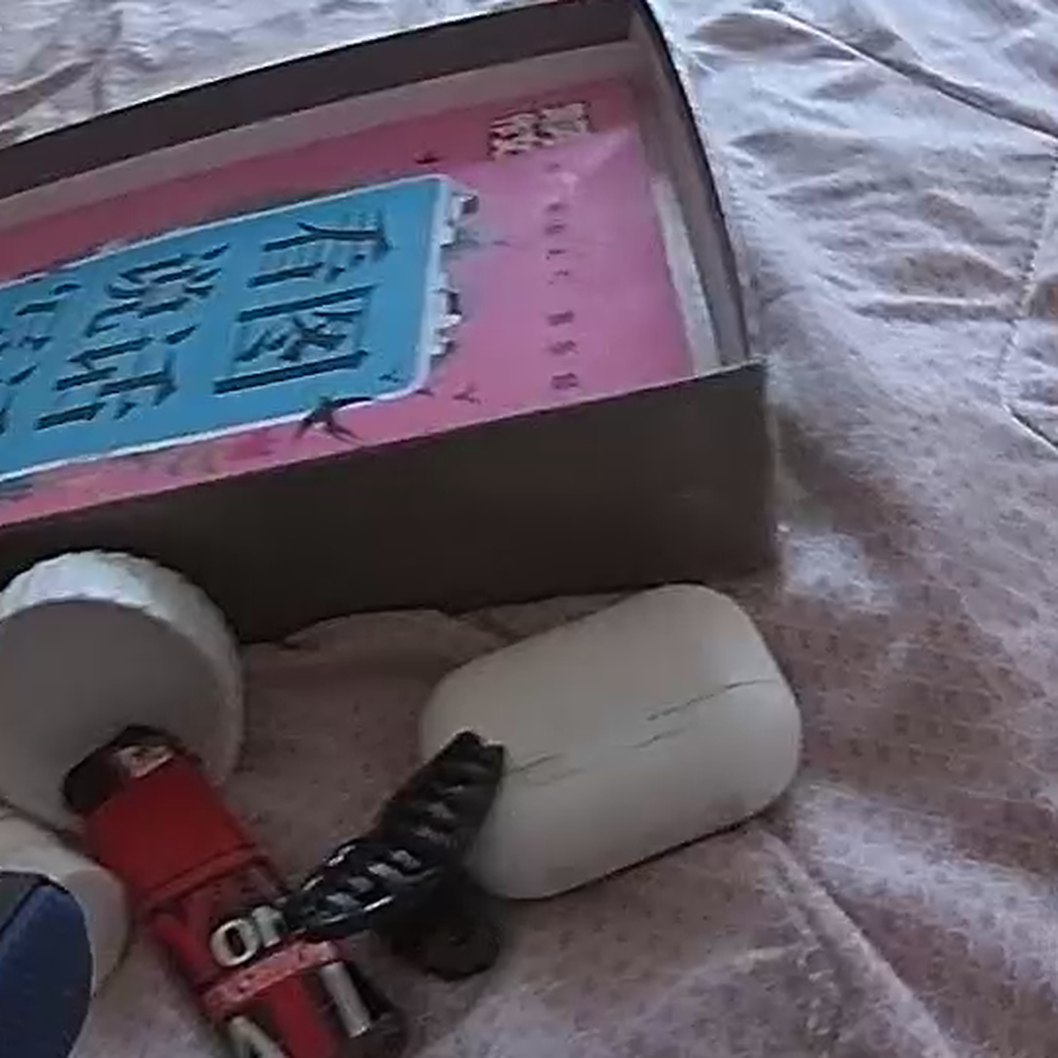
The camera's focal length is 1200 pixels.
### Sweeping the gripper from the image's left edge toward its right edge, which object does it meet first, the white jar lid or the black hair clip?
the white jar lid

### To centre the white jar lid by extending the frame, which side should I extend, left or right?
left

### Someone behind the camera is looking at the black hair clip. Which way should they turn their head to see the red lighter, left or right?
left

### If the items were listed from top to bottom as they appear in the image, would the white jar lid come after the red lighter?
no

